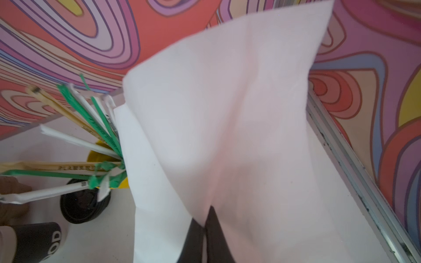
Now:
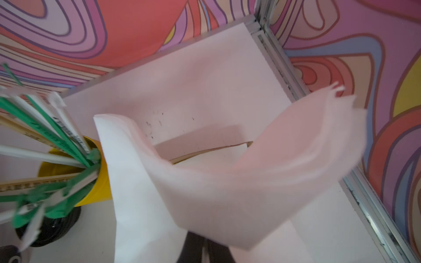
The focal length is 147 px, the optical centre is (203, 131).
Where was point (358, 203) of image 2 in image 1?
[368, 209]
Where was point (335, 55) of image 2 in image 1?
[344, 69]
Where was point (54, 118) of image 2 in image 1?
[106, 115]
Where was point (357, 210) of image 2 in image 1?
[366, 215]
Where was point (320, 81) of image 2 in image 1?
[330, 92]
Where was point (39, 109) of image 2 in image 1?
[97, 108]
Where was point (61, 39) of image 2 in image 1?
[105, 53]
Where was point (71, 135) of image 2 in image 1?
[115, 130]
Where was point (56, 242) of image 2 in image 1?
[89, 223]
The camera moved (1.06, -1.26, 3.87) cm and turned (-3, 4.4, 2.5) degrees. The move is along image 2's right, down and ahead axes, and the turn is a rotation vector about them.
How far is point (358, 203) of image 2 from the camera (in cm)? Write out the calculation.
In image 1: (368, 209)
Lens distortion: small, but non-square pixels can throw off triangulation
Depth: about 27.3 cm
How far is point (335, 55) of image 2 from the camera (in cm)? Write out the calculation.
In image 1: (344, 69)
Lens distortion: small, but non-square pixels can throw off triangulation
Depth: about 26.3 cm
